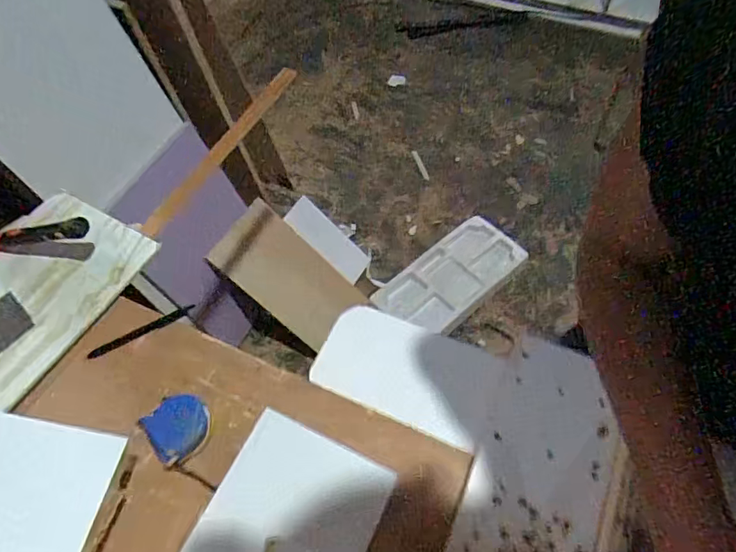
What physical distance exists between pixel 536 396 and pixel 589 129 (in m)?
1.46

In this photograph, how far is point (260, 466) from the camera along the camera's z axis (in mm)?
516

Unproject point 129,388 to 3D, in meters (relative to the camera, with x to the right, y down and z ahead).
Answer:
(-0.286, 0.135, 0.604)

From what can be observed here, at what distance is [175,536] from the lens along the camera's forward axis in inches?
20.62

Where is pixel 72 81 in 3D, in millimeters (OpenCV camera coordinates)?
(-575, -377, 976)

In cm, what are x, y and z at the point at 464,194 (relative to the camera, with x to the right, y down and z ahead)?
(34.6, -28.9, 179.5)

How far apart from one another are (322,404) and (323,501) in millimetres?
108

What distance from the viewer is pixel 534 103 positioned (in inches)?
73.02

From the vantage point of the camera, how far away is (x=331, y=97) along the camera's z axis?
195.7 cm

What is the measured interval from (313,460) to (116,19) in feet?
2.92

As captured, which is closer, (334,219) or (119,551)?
(119,551)

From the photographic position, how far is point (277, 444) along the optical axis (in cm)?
52.4

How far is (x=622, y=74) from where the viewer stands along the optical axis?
1743mm

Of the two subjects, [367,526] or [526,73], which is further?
[526,73]

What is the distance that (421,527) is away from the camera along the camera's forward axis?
0.49m

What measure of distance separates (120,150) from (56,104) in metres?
0.17

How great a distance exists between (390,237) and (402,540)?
124.8cm

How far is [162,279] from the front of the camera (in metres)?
1.25

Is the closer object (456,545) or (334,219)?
(456,545)

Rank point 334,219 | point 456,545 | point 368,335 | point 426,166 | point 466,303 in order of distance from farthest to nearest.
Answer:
point 426,166 > point 334,219 > point 466,303 > point 368,335 > point 456,545

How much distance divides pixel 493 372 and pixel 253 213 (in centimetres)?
92.7

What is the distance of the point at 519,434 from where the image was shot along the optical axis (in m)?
0.53

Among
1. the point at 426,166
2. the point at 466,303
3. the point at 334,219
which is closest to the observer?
the point at 466,303
